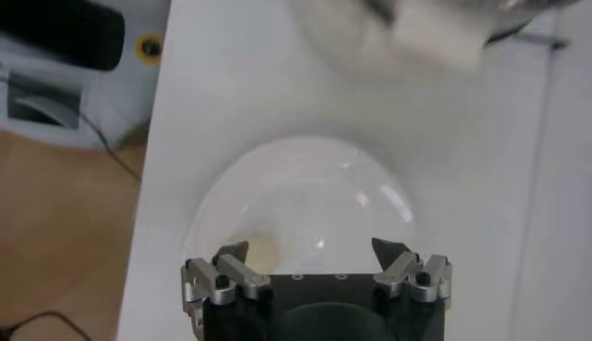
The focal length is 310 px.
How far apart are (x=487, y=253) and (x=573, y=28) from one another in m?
0.400

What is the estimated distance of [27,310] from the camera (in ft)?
3.335

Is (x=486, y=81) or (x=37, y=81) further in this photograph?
(x=37, y=81)

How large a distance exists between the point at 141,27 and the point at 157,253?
71.4 cm

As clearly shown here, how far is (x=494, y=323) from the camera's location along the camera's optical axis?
488mm

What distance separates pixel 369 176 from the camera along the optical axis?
0.420 meters

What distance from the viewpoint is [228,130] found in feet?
1.308

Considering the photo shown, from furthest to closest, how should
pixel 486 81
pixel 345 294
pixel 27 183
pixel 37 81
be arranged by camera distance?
pixel 27 183, pixel 37 81, pixel 486 81, pixel 345 294

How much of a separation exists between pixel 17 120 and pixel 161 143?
0.739 m

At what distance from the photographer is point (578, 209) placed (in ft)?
1.687

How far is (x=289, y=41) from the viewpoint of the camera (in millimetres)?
413

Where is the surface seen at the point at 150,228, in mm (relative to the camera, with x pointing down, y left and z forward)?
(66, 186, 382)

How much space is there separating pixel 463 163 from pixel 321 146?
0.237m

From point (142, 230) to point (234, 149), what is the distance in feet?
0.501

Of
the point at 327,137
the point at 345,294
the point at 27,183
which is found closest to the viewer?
the point at 345,294

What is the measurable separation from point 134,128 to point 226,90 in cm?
62.6

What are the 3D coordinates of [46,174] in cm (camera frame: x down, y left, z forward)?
(-0.5, 84.6, 101.4)

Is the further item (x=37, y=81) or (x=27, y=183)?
(x=27, y=183)

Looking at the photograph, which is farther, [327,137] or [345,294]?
[327,137]

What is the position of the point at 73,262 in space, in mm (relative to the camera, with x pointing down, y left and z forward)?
(298, 775, 1040)

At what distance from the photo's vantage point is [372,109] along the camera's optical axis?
1.436 feet

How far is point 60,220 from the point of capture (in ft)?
3.373

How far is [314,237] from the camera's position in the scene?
41.9 centimetres
